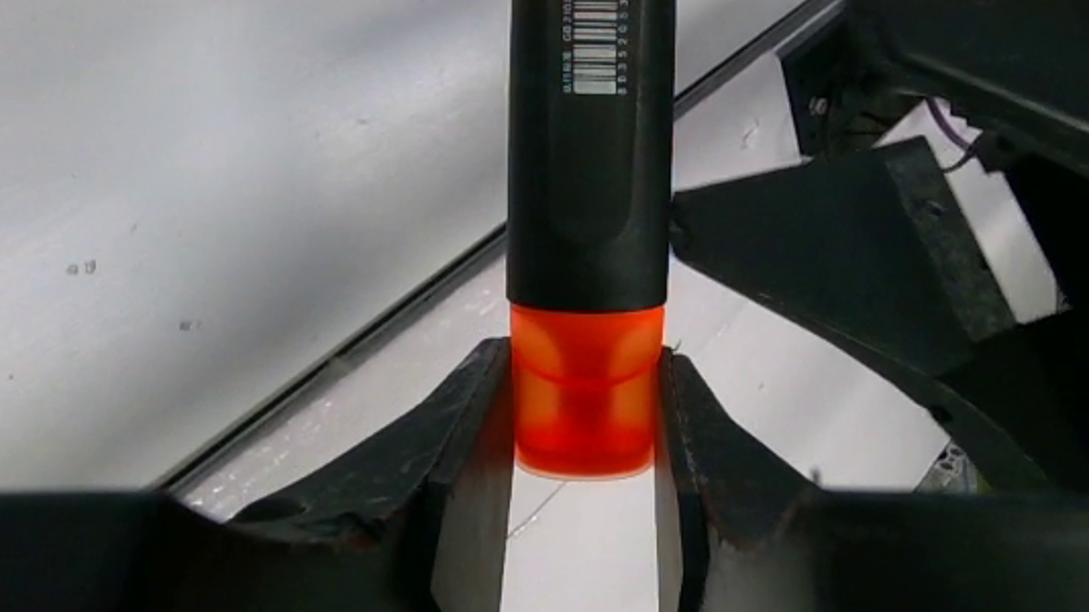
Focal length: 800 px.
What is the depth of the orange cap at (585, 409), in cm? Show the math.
Physical span ≈ 2.8 cm
Endpoints: (585, 478), (587, 315)
Span in the image = sqrt((587 - 585)^2 + (478 - 315)^2) = 163 px
Distance = focal length * physical span / span in the image = 800 * 2.8 / 163 = 13.7 cm
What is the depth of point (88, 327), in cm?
27.7
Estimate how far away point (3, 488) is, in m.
0.276
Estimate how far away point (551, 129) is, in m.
0.125
